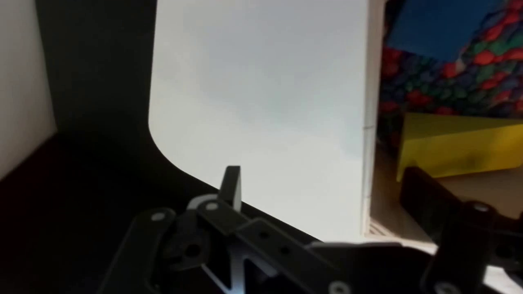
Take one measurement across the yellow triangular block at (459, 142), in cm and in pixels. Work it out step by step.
Physical size ≈ 3.1 cm
Opposite edges: (459, 116), (459, 174)
Apparent size = 174 - 116 = 58 px
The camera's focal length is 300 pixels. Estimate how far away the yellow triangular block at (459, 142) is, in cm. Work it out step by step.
Depth = focal length · physical size / apparent size = 300 · 3.1 / 58 = 16.0 cm
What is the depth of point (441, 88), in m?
0.148
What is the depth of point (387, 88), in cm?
15.7
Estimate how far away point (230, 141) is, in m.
0.223
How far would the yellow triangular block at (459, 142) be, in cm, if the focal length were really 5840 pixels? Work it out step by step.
Depth = focal length · physical size / apparent size = 5840 · 3.1 / 58 = 312.1 cm
